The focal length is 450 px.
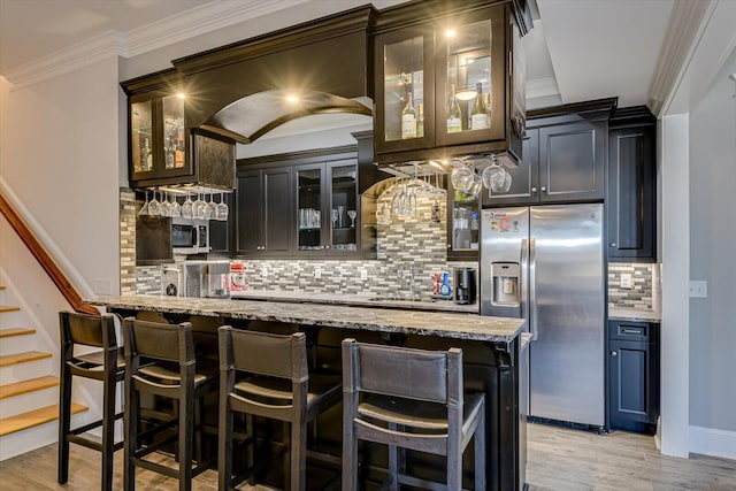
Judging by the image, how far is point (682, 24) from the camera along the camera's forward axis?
2371 mm

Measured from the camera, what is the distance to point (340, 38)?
258 cm

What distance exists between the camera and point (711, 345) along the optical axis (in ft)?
10.8

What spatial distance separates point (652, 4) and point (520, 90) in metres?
0.73

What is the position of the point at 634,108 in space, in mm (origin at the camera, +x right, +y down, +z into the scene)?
(2165, -1113, 3689)

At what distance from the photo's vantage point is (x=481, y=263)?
389 cm

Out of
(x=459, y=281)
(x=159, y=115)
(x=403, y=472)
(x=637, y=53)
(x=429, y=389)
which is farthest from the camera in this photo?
(x=459, y=281)

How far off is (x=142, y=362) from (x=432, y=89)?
8.11 ft

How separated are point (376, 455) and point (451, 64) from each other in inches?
83.1

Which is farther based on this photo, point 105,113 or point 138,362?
point 105,113

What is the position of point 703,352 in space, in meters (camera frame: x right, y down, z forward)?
(2.46, 0.78, 3.33)

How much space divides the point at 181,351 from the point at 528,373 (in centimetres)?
277

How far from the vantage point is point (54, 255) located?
3.79 meters

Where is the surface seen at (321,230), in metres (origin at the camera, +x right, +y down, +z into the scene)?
(-0.53, -0.17, 5.14)

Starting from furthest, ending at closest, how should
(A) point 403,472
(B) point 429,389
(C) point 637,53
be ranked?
(C) point 637,53 → (A) point 403,472 → (B) point 429,389

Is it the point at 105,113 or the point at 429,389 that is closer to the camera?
the point at 429,389

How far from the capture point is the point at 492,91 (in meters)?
2.26

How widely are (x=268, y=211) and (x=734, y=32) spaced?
14.6 feet

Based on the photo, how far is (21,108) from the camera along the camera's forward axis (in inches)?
159

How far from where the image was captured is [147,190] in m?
3.55

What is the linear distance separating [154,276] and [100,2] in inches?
78.5

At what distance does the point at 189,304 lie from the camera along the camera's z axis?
9.18 ft
